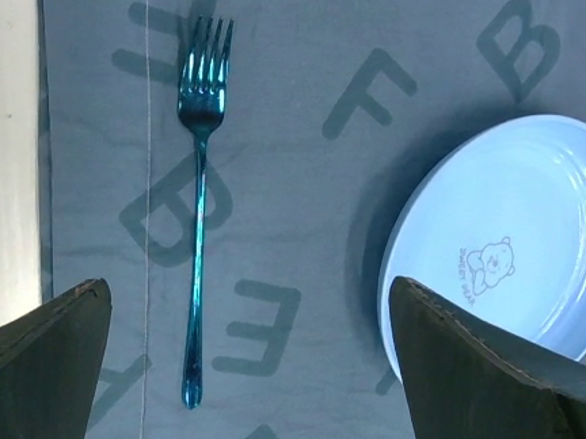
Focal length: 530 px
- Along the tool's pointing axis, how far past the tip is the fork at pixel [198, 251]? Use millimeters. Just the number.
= 91
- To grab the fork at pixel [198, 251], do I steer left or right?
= left
